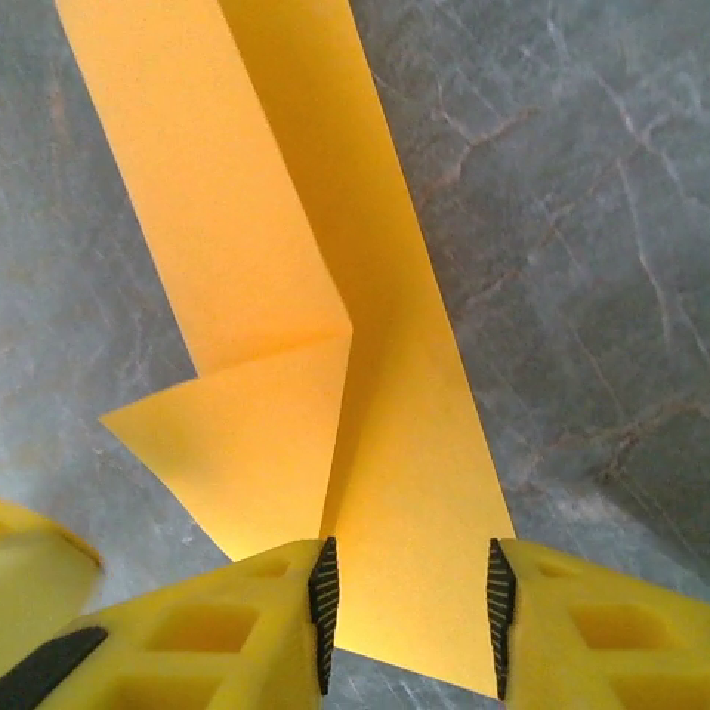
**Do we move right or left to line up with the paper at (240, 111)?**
Left.

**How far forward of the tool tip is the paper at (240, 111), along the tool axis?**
About 6.8 centimeters.

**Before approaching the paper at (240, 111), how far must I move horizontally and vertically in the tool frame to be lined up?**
Left by 3.8 centimeters and up by 6.4 centimeters.

